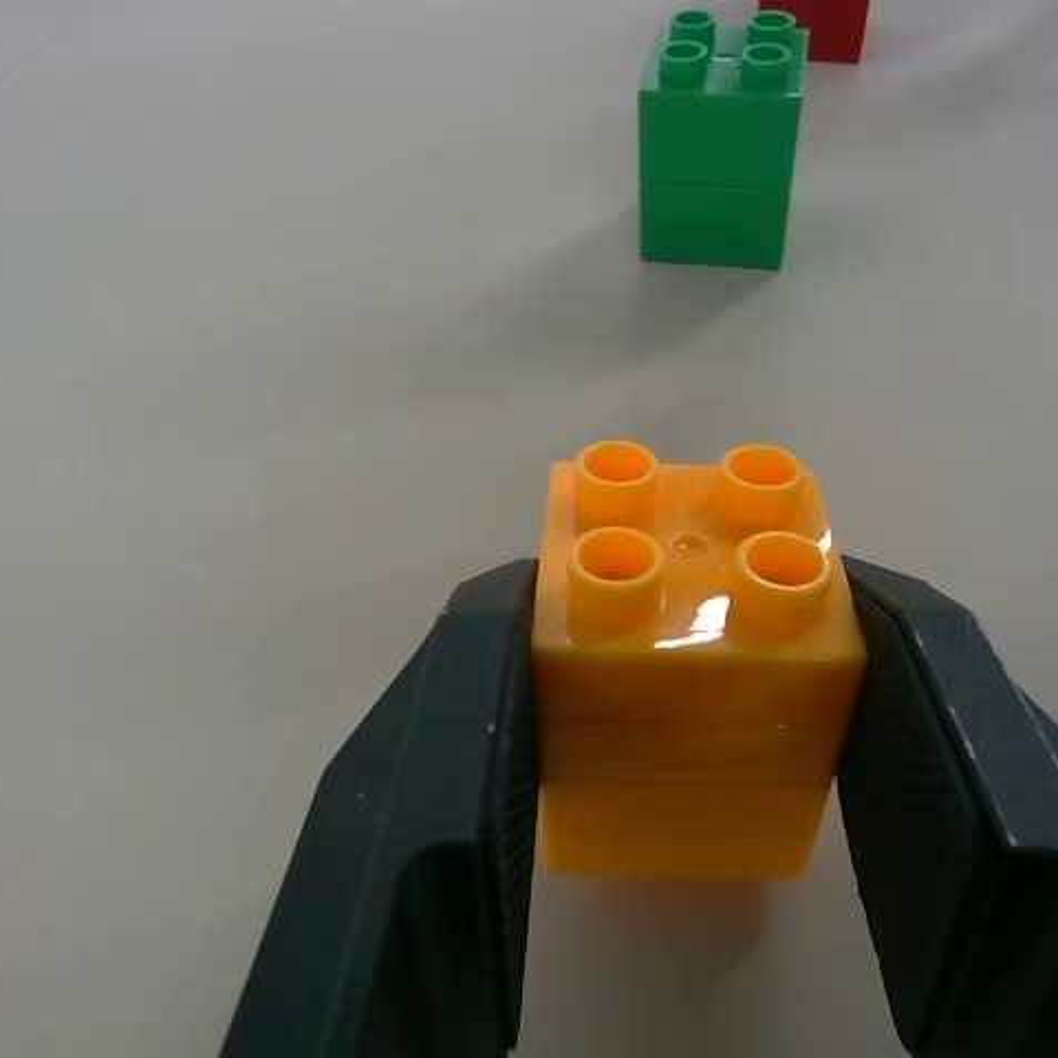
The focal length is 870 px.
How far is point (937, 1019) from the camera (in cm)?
6.8
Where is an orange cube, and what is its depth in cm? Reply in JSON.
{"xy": [691, 664], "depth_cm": 7.9}
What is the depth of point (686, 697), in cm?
8.2
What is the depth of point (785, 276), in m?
0.185
